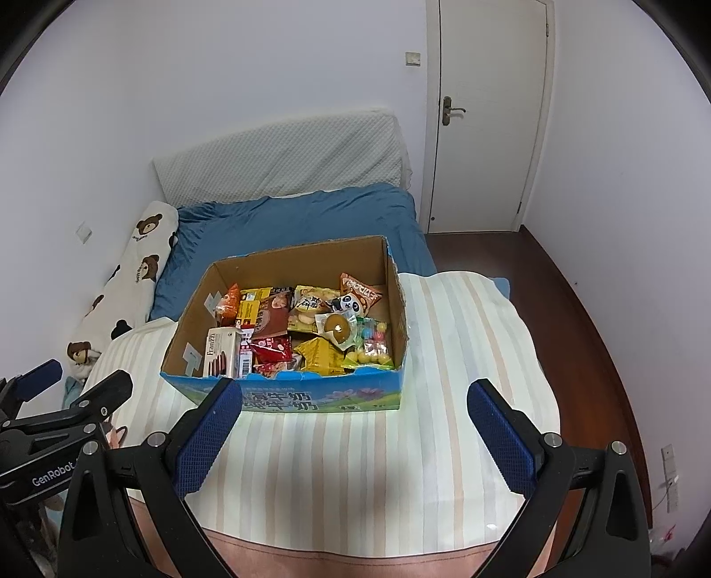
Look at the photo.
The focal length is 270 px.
[INFO] the snack box @ <221, 351> vs the point at <471, 146> nearer: snack box @ <221, 351>
[INFO] the point at <475, 213> vs the point at <383, 182> closest: point at <383, 182>
[INFO] the point at <297, 499> depth from viewpoint (feet): 0.9
[INFO] sensor-to-point at <464, 94> distance (feet): 3.8
[INFO] the point at <295, 234> depth (from camera) (feet): 4.0
[INFO] measured depth of the point at <340, 117> (feet): 4.0
[INFO] distance from the point at <383, 182> to the snack box @ <221, 351> (feet): 4.6
